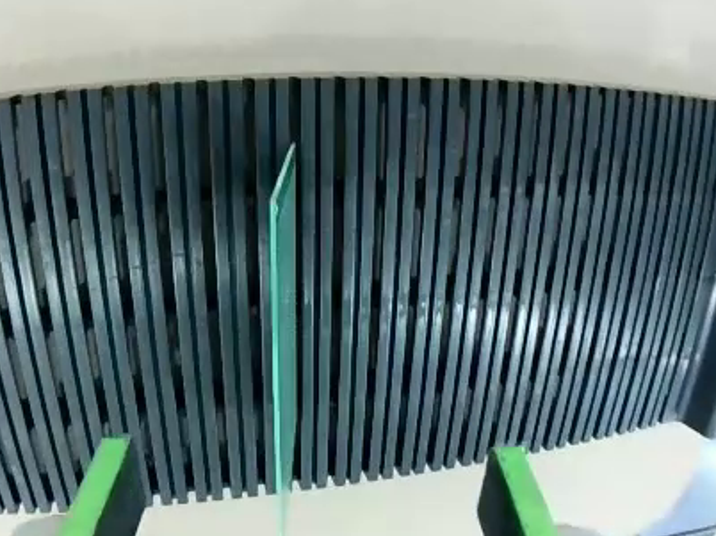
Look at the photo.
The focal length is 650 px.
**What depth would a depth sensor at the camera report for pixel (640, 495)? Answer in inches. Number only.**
15.5

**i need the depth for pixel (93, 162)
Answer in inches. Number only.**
8.2

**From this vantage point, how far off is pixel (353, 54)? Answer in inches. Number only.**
9.4

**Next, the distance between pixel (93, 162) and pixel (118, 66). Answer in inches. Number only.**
1.5

